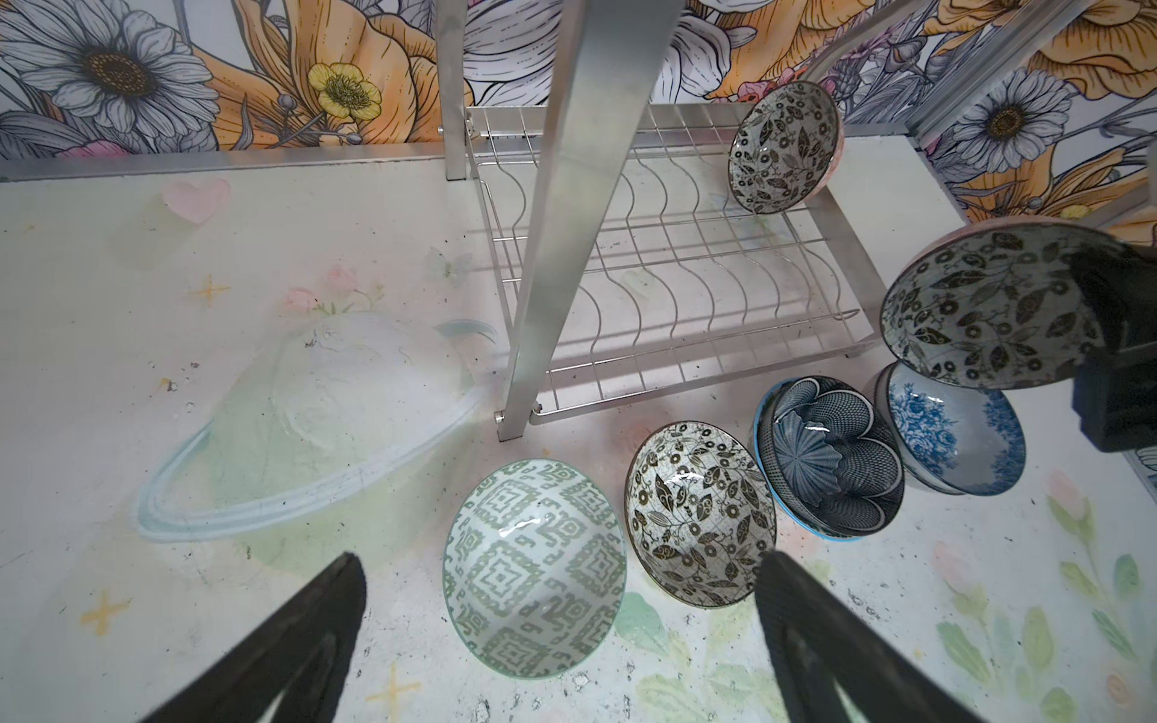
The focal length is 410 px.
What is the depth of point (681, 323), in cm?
41.7
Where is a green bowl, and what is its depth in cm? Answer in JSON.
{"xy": [531, 564], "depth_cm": 30.5}
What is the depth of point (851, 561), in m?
0.36
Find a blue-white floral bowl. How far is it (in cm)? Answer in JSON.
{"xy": [950, 438], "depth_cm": 37.8}
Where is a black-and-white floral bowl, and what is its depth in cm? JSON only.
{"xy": [700, 513], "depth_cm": 33.8}
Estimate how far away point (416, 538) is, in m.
0.30
